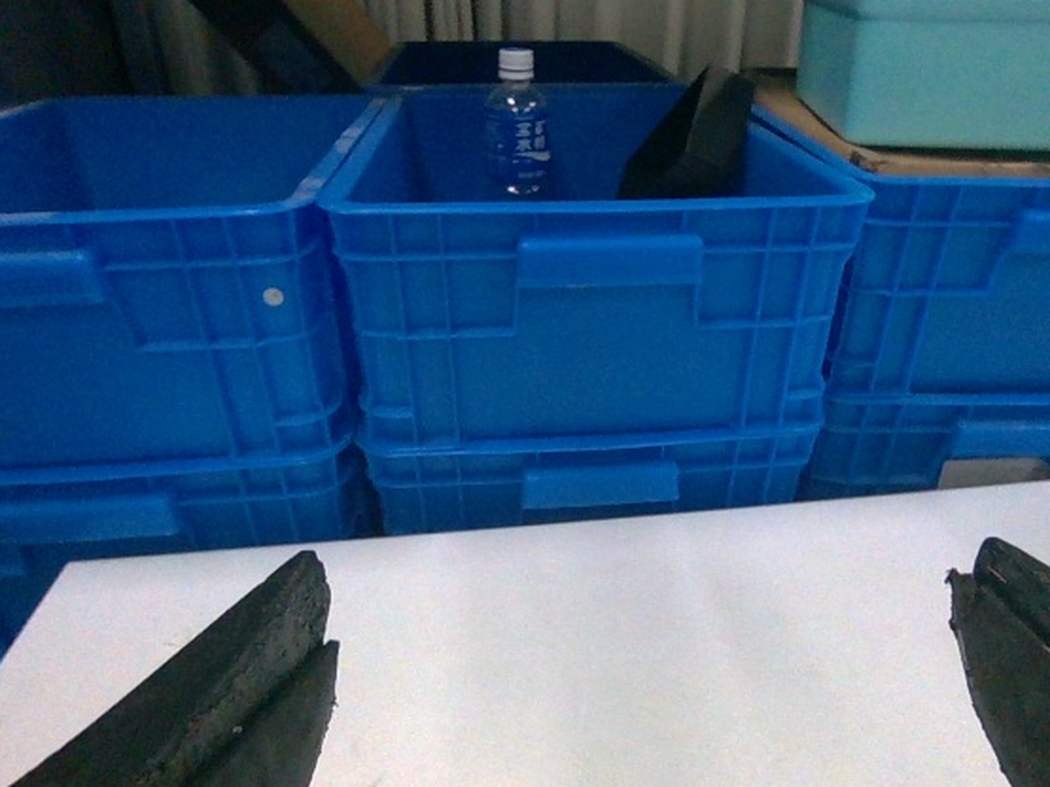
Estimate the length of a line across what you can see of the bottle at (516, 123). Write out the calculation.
Physical size ≈ 5.4 cm
Endpoints: (487, 124), (546, 123)
Apparent size = √((546 − 487)² + (124 − 123)²) = 59 px
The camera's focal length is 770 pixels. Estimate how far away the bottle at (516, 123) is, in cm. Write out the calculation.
Distance from the camera = focal length × physical size / apparent size = 770 × 5.4 / 59 = 70.5 cm
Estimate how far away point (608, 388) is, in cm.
48.4
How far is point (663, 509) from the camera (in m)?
0.539
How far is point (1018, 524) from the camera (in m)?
0.508
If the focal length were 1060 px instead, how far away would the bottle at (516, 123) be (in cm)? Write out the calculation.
Distance from the camera = focal length × physical size / apparent size = 1060 × 5.4 / 59 = 97.0 cm
